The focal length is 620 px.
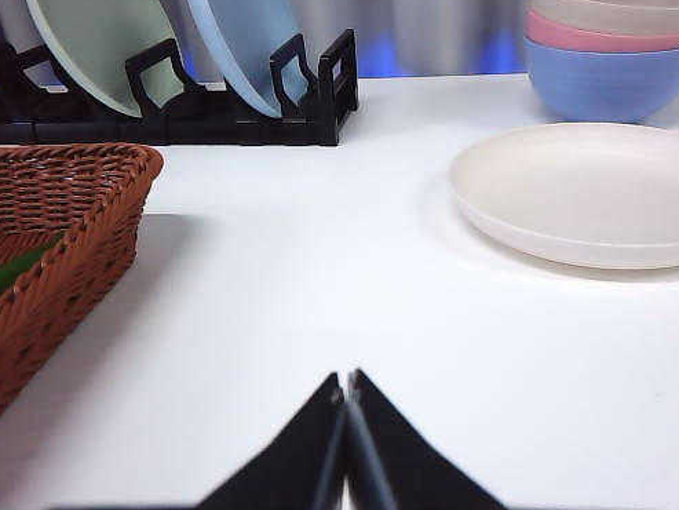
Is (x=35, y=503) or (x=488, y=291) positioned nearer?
(x=35, y=503)

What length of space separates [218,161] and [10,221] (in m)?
0.190

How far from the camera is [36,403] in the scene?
0.299m

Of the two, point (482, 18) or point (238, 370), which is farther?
point (482, 18)

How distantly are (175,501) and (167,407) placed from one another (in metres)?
0.055

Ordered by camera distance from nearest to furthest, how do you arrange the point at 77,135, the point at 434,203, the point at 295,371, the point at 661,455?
the point at 661,455 → the point at 295,371 → the point at 434,203 → the point at 77,135

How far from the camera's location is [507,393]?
0.921 feet

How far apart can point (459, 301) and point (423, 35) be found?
0.503 m

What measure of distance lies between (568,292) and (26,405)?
0.285m

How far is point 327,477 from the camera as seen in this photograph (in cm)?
9.2

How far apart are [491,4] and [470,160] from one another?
0.354 meters

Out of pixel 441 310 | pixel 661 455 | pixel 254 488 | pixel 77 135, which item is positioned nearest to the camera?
pixel 254 488

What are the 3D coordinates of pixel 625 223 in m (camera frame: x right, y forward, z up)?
(0.186, 0.402, 0.020)

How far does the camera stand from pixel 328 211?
0.463m

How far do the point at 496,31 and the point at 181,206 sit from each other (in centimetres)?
46.3

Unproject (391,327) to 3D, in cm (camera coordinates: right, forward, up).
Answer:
(2.8, 33.1, -3.9)

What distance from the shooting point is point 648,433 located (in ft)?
0.833

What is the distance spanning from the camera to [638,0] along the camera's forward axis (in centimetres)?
58.1

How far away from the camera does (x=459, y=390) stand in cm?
28.4

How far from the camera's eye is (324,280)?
37.8cm

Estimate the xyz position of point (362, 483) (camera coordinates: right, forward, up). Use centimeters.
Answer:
(0.4, 10.2, -3.8)

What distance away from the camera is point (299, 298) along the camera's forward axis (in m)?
0.363
